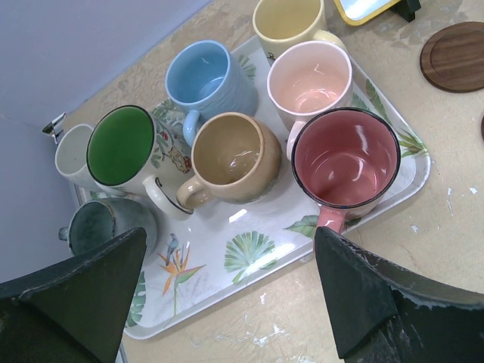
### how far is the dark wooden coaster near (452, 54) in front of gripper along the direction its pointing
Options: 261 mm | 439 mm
261 mm

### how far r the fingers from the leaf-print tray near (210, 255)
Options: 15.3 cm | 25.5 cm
25.5 cm

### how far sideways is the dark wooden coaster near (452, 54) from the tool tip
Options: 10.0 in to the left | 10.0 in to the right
10.0 in to the right

